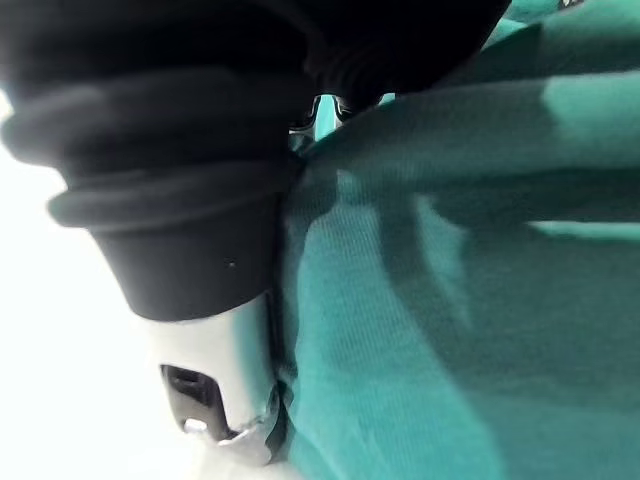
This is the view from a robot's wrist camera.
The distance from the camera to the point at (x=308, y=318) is 6.6 cm.
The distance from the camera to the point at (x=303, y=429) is 7.5 cm.
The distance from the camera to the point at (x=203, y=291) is 6.0 cm.
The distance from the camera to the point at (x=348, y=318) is 6.2 cm.
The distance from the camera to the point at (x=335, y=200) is 6.0 cm.
